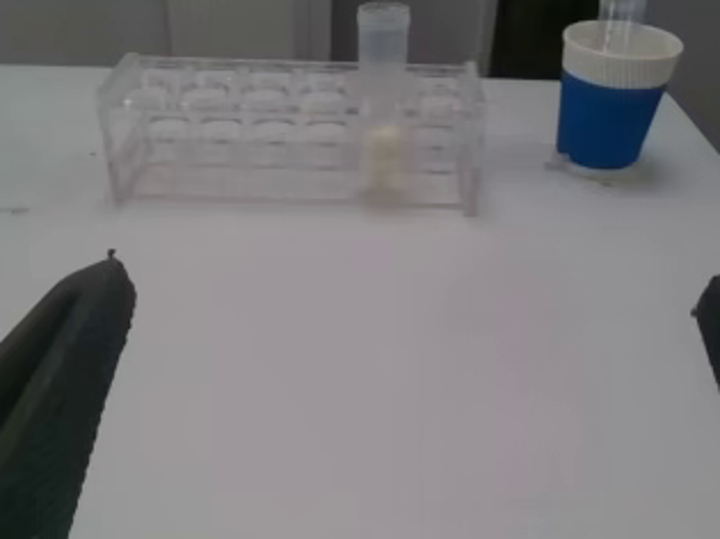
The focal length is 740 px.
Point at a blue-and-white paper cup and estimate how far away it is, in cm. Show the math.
Pixel: (616, 81)
Opposite edges: (614, 167), (622, 49)
Size in the image = sqrt((622 - 614)**2 + (167 - 49)**2) = 118 px
Physical size ~ 8.3 cm
Distance = focal length * physical size / size in the image = 740 * 8.3 / 118 = 52.1 cm
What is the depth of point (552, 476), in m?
0.321
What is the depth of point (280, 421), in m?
0.342
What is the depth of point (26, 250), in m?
0.445
